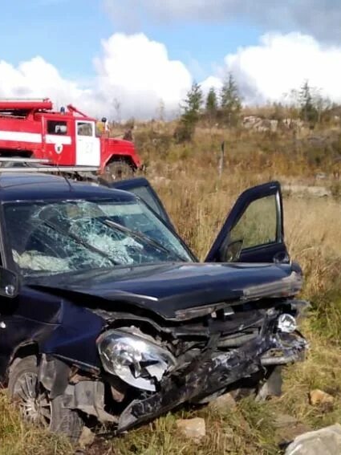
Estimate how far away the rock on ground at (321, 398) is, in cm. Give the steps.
Edge pixels: (308, 397), (334, 397)
Actual span ≈ 19.7 cm
Span in the image = 334 − 308 = 26 px
Focal length ≈ 680 px
Distance = focal length × actual span / span in the image = 680 × 19.7 / 26 = 515.2 cm
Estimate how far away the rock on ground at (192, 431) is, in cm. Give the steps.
Edge pixels: (176, 426), (205, 426)
Actual span ≈ 18.3 cm
Span in the image = 205 − 176 = 29 px
Distance = focal length × actual span / span in the image = 680 × 18.3 / 29 = 429.1 cm
